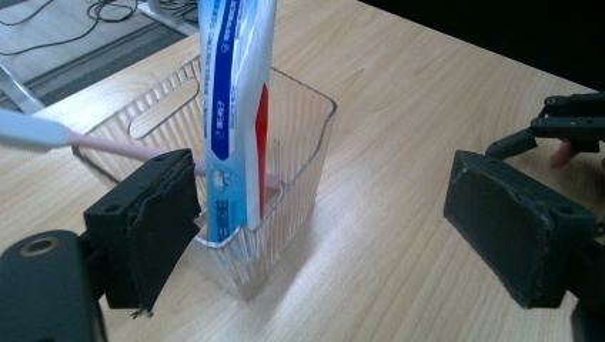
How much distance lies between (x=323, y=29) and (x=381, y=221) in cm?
30.1

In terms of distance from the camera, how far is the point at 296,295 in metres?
0.22

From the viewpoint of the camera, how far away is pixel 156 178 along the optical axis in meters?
0.08

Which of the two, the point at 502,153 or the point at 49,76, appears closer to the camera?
the point at 502,153

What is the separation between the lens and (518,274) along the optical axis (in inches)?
2.78

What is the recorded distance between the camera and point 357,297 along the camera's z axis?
0.22 metres

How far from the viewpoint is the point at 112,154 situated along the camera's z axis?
16.3cm

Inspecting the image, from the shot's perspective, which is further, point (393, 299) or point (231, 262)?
point (393, 299)

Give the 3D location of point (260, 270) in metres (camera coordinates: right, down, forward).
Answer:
(-0.027, 0.065, 0.202)

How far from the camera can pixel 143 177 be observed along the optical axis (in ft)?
0.26

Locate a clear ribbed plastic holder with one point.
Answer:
(270, 167)

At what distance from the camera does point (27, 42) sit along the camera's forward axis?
4.584 feet

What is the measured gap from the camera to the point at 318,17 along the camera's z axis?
0.45m

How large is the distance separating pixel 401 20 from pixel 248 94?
1.231 feet

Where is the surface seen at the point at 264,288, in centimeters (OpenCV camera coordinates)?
(-2.6, 8.4, 22.0)

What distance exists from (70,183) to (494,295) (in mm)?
353

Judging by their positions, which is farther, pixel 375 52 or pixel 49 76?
pixel 49 76

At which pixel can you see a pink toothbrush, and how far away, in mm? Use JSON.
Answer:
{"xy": [43, 131], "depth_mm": 131}

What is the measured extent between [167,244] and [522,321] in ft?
0.81
